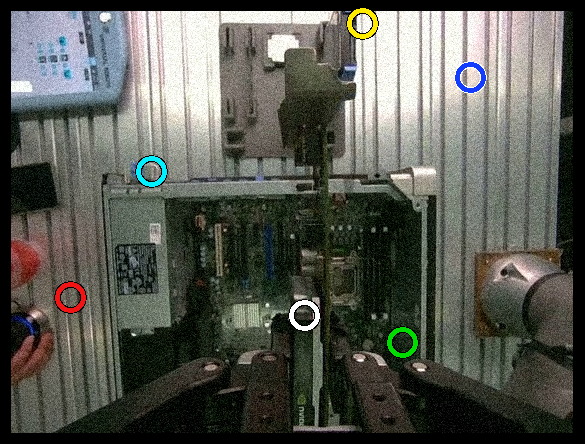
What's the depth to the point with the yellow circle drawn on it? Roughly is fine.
Around 588mm.
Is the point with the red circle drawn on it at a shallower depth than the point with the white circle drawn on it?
No.
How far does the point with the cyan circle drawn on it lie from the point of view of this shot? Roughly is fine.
Around 438mm.
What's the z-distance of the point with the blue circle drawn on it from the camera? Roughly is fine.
Around 604mm.
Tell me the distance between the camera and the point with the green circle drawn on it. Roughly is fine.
Around 549mm.
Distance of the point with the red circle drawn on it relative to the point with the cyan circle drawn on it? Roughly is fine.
Around 319mm.
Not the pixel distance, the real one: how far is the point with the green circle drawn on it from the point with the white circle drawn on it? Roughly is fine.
Around 479mm.
